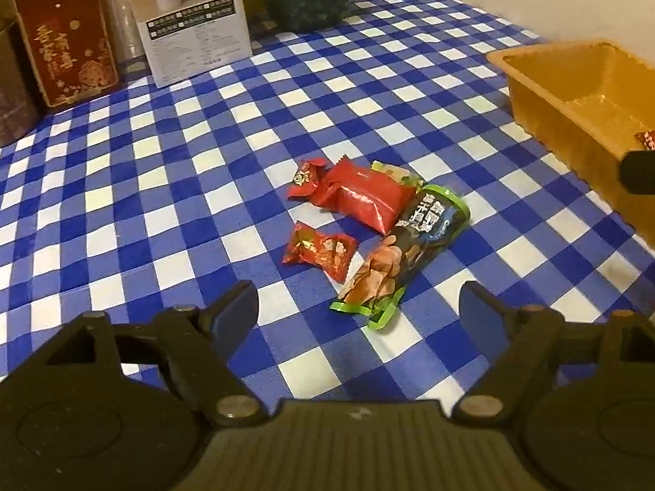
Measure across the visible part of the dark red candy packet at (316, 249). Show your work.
Actual span ≈ 4.5 cm
Opposite edges: (289, 240), (350, 261)
Span in pixels = √((350 - 289)² + (261 - 240)²) = 65 px
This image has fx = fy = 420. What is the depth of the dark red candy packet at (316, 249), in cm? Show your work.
Distance from the camera = focal length × actual span / span in pixels = 420 × 4.5 / 65 = 29.1 cm
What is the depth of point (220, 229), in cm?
30.3
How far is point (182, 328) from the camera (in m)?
0.086
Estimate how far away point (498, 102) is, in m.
0.429
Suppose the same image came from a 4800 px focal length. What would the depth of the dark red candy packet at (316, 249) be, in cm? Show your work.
Distance from the camera = focal length × actual span / span in pixels = 4800 × 4.5 / 65 = 332.3 cm
